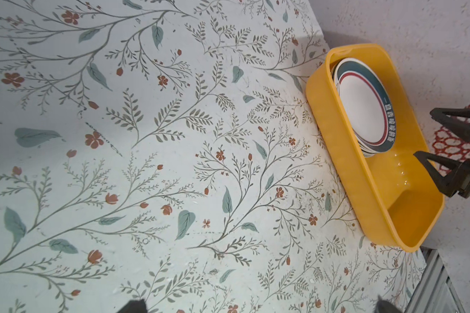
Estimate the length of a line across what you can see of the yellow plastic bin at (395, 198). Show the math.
Real span: about 35.2 cm
Edge pixels: (336, 47), (418, 247)
Span in pixels = sqrt((418 - 336)^2 + (247 - 47)^2) = 216 px
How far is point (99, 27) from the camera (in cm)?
27.8
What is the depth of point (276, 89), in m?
0.415
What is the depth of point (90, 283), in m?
0.224
